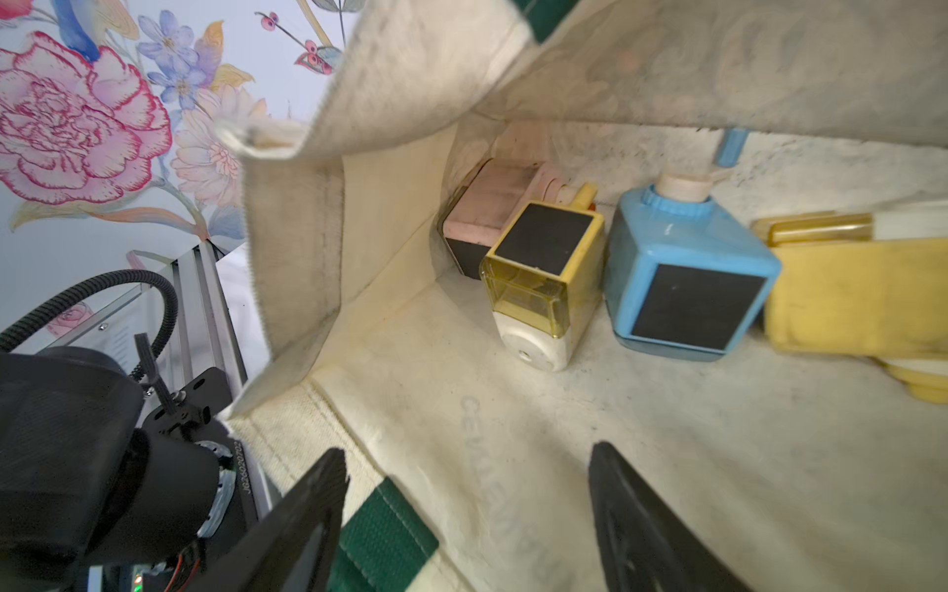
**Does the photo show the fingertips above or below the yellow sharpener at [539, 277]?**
In the photo, the fingertips are below the yellow sharpener at [539, 277].

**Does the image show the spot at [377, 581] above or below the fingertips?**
In the image, the spot at [377, 581] is below the fingertips.

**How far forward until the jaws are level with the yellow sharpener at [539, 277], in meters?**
0.088 meters along the approach axis.

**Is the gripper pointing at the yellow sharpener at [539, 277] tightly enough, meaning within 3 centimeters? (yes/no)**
No

